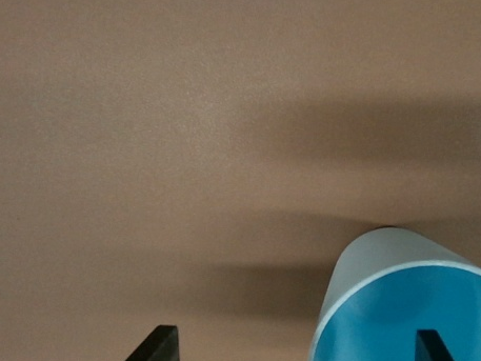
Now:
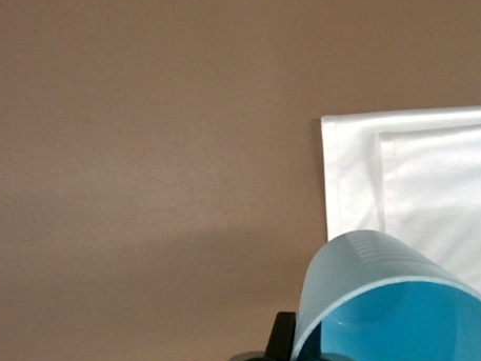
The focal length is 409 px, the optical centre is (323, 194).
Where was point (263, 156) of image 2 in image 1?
[476, 56]
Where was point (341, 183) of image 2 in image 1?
out of view
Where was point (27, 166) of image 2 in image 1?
[100, 25]
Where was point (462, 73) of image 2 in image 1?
out of view
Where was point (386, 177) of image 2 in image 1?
out of view
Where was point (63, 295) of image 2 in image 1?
[140, 232]
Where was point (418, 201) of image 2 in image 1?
out of view
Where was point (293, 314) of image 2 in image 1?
on the gripper
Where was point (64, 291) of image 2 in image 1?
[142, 226]
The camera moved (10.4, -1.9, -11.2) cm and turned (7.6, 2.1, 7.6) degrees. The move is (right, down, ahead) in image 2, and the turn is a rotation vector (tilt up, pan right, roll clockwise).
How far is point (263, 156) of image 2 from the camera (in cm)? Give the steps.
Same point in image 1: (476, 56)
Lens distortion: small
Corrected for the turn = (476, 56) rotated by (-7.6, -2.1, -7.6) degrees = (439, 98)
Parallax in x = 439 - 263 = 176 px
Pixels from centre = 439 - 323 = 116 px
Depth = (focal length · move right - pixels from centre · move ahead) / parallax = (409 · 10.4 - 116 · (-11.2)) / 176 = (4253.6 - (-1299.2)) / 176 = 5552.8 / 176 = 31.6 cm
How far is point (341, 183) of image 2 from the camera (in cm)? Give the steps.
Same point in image 1: out of view, so can't triangulate
Depth ≈ 31.4 cm
